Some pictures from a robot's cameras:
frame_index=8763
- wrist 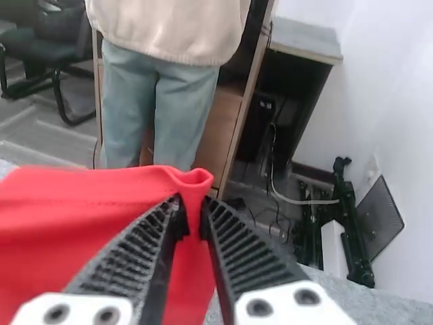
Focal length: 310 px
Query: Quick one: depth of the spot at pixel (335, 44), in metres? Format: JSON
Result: {"estimate_m": 1.26}
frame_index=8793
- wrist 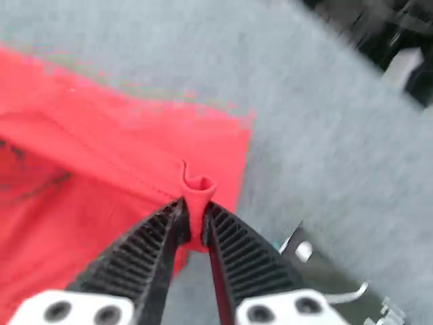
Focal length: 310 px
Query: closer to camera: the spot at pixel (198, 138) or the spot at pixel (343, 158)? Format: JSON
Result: {"estimate": "spot at pixel (198, 138)"}
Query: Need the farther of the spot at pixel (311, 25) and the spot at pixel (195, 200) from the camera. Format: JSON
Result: {"estimate": "spot at pixel (311, 25)"}
